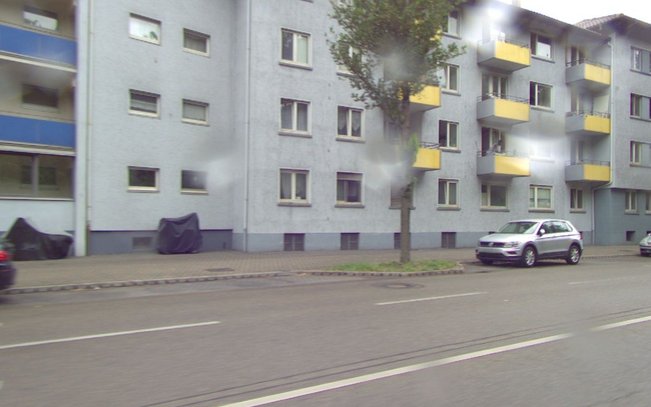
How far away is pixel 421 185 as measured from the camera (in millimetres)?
21951

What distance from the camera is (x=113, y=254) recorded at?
14745 mm

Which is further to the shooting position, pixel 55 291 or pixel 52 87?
pixel 52 87

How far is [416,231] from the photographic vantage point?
2174cm

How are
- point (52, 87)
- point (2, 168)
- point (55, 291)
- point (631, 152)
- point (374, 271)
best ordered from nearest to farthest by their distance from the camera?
point (55, 291) < point (374, 271) < point (2, 168) < point (52, 87) < point (631, 152)

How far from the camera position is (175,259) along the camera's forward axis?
1396 cm

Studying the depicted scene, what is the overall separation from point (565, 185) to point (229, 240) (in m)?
19.8

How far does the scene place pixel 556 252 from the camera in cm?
1696

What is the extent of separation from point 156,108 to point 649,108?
29.4 m

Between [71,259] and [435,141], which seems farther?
[435,141]

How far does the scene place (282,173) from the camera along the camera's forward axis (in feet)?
61.7

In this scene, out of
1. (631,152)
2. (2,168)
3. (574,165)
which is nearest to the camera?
(2,168)

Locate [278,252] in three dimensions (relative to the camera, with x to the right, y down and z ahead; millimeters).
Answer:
(-1701, 1718, 16663)

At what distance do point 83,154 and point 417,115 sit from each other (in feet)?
47.2

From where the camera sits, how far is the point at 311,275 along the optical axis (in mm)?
11910

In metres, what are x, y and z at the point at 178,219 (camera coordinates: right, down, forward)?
(-5.36, 0.57, 16.55)

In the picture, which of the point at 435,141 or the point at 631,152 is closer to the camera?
the point at 435,141

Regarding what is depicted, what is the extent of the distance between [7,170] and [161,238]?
535cm

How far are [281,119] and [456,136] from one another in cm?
927

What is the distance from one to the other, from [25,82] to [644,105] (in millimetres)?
33064

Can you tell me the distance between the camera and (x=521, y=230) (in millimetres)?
16120

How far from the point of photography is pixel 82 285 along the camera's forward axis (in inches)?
399

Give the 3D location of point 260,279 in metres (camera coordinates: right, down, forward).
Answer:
(-1.60, 1.78, 11.18)
